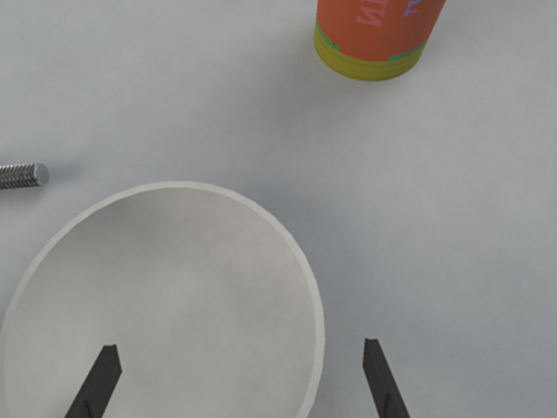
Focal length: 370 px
How far off is the bolt at <5, 177> from the fingertips in each gripper direction?
(a) 11.7 centimeters right; 4.4 centimeters down; 6.9 centimeters forward (b) 11.7 centimeters right; 4.4 centimeters up; 6.9 centimeters forward (c) 11.7 centimeters left; 4.4 centimeters down; 6.9 centimeters forward (d) 11.7 centimeters left; 4.4 centimeters up; 6.9 centimeters forward
d
Are the gripper fingertips closer than 2 centimeters to the bowl at <170, 313>?
(a) No (b) Yes
a
The spot at <430, 277>, relative to the gripper: left side or right side?
(a) right (b) left
a
Question for the scene: gripper goes 5.8 centimeters ahead in its facing direction — is the spot at <430, 277> still beyond it?
(a) No (b) Yes
a
Which side of the fingers is the spot at <69, 138> on, and how far over?
(a) 9.9 centimeters left (b) 9.9 centimeters right
a
How much do the fingers need to go left or right to get in line with the spot at <554, 29>?
(a) 18.4 centimeters left (b) 18.4 centimeters right
b
image from the wrist: is it up or down to get on the spot at <554, 29>
(a) up (b) down
a
